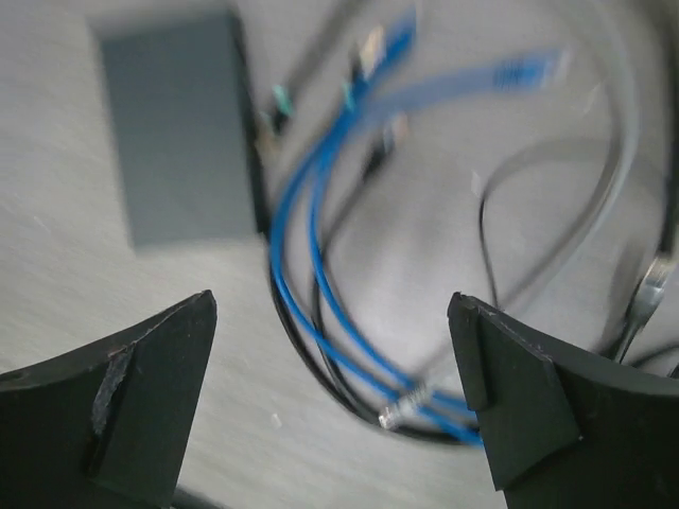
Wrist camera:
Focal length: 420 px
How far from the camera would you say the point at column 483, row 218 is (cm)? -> 28.6 centimetres.
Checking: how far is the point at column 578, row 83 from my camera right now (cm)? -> Estimated at 26.4 centimetres.
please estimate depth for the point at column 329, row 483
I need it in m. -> Somewhere near 0.333 metres.
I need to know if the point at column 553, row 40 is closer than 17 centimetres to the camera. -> No
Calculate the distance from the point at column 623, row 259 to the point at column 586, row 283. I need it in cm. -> Roughly 2.8 centimetres.
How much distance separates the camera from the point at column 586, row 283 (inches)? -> About 11.0 inches.
